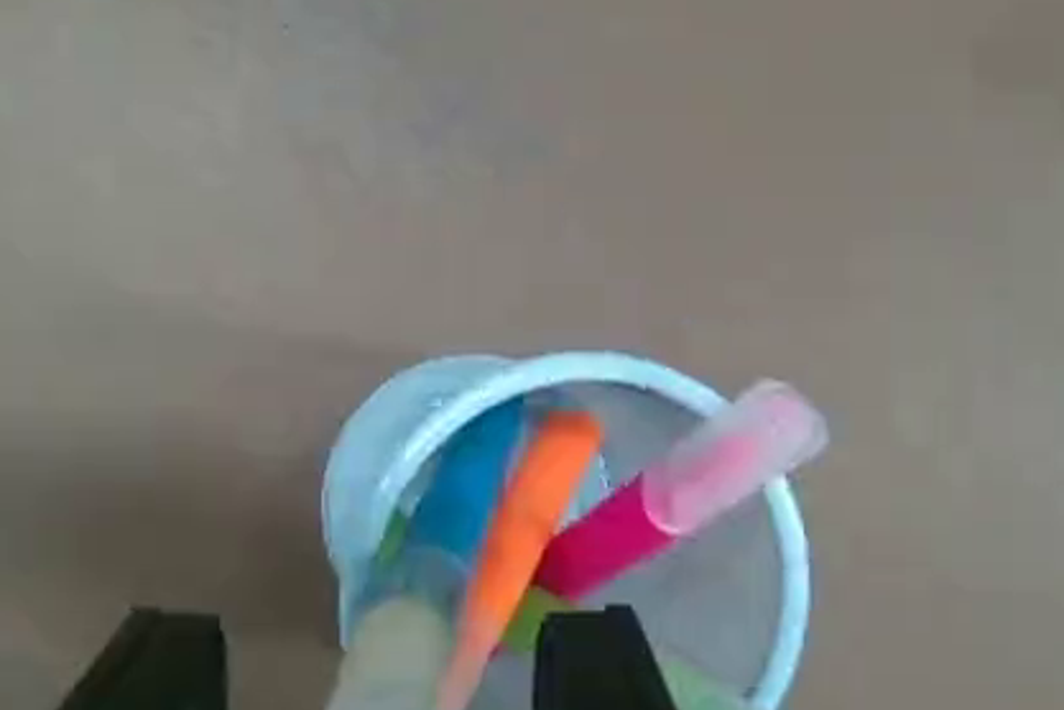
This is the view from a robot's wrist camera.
(1) Estimate the distance from the camera to the pink pen at (766,432).
Solution: 0.189 meters.
(2) Does a 0.03 meters opening suffice to grasp the pink pen at (766,432) across its width?
Solution: Yes.
